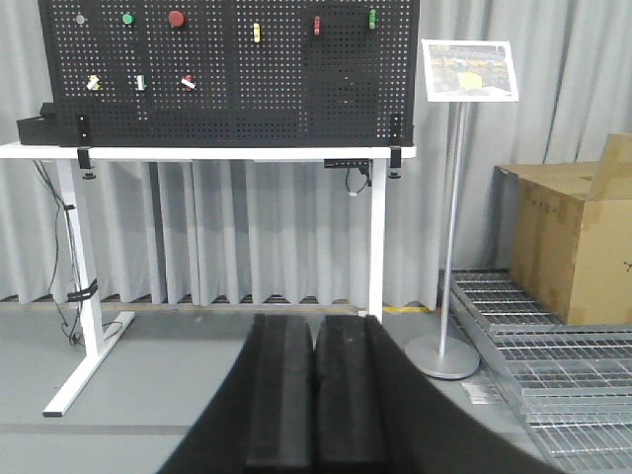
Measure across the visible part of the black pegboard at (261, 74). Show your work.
True span ~ 98.1 cm
Opposite edges: (49, 74), (414, 74)
Span in pixels = 414 - 49 = 365 px
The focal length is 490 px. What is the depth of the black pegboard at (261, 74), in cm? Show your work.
Distance from the camera = focal length * true span / span in pixels = 490 * 98.1 / 365 = 131.7 cm
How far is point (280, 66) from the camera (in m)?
1.33
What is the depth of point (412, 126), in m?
1.38
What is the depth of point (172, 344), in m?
1.97
